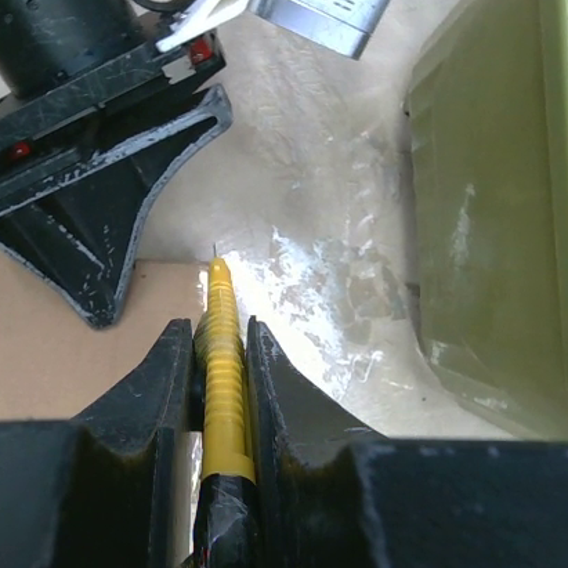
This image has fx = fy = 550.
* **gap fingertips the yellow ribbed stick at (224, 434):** 52 mm.
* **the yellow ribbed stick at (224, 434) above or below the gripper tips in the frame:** Below.
